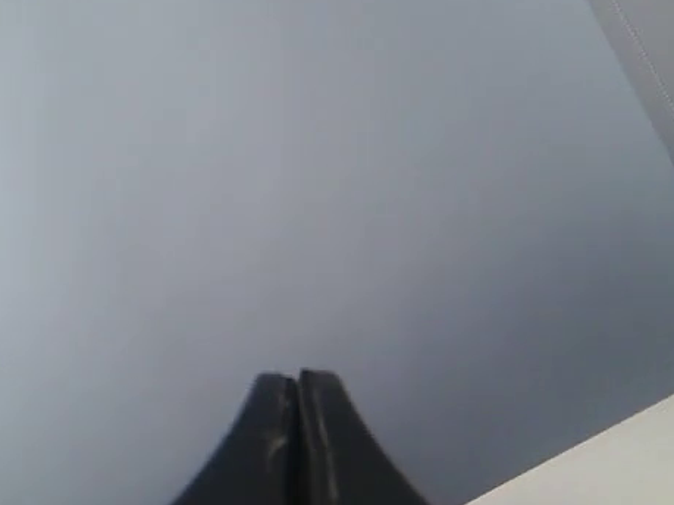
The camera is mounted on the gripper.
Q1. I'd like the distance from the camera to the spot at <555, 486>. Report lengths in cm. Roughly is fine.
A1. 65 cm

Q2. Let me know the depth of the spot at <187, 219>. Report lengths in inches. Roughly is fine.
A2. 39 in

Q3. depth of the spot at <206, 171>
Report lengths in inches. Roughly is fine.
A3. 39 in

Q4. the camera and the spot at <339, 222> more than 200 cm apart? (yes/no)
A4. no

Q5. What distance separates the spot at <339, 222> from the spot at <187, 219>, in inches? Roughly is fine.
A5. 8 in

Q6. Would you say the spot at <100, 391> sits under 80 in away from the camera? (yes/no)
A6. yes

